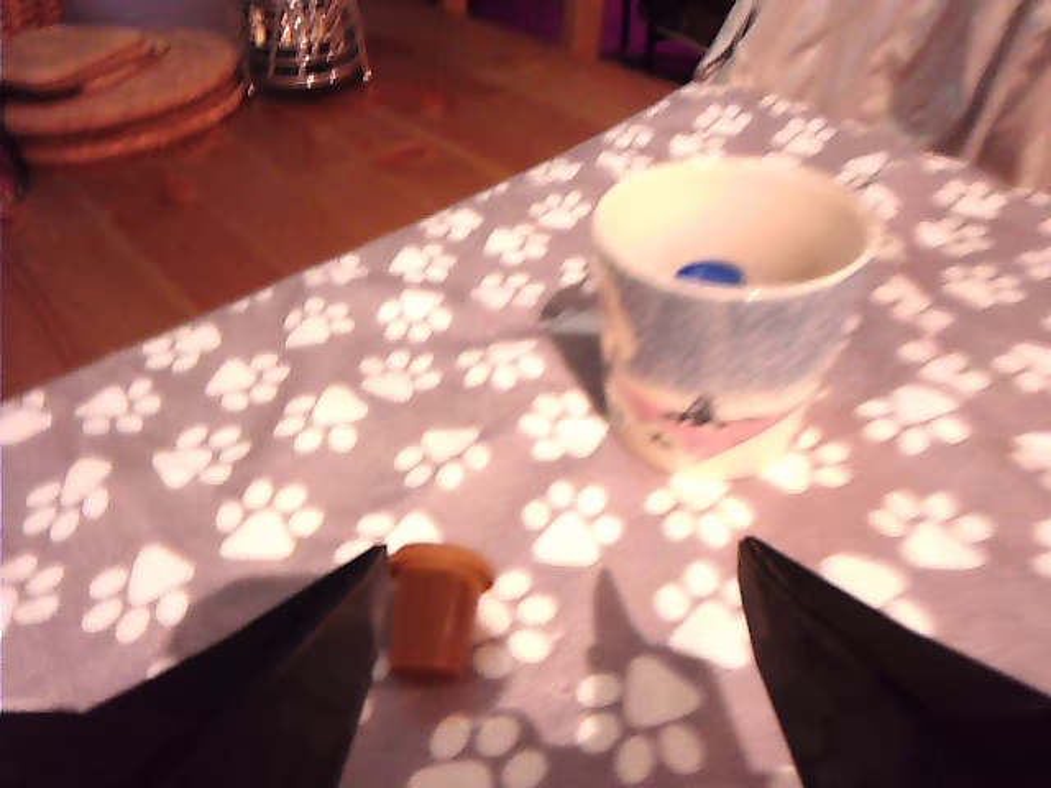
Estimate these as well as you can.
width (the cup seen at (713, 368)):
7.5 centimeters
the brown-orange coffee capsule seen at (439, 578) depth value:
19.6 centimeters
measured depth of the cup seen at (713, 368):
21.2 centimeters
